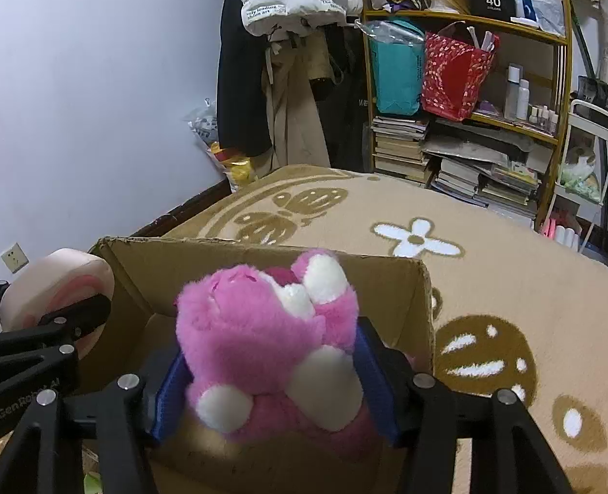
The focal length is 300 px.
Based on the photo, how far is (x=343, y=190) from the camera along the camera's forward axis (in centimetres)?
47.0

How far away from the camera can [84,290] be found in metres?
0.134

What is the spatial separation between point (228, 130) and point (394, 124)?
58.4 centimetres

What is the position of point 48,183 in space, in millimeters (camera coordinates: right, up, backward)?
(-864, 221, -728)

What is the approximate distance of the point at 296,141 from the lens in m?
1.084

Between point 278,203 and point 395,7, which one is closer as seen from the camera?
point 278,203

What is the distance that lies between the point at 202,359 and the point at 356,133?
44.96 inches

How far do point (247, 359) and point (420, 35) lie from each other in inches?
39.30

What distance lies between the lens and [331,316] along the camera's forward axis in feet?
0.340

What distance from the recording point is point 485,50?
0.589 metres

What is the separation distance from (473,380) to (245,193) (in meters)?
0.450

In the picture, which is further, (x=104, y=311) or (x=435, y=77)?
(x=435, y=77)

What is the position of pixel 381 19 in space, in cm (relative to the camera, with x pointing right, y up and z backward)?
(27.6, 74.7, -75.7)

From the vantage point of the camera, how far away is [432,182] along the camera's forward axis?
1.012 metres

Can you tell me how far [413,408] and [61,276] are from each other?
0.168 m

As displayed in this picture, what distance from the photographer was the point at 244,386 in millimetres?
87

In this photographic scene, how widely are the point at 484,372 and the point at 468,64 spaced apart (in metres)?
0.813

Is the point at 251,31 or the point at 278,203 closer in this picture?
the point at 278,203

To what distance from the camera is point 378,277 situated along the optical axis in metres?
0.172

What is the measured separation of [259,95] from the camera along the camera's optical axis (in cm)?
92.3

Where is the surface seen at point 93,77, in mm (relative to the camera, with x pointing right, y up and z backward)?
(-702, 584, -708)

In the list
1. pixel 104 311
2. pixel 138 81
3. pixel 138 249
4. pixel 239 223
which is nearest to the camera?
pixel 104 311

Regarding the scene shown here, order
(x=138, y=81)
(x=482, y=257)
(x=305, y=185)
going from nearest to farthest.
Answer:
(x=482, y=257), (x=305, y=185), (x=138, y=81)
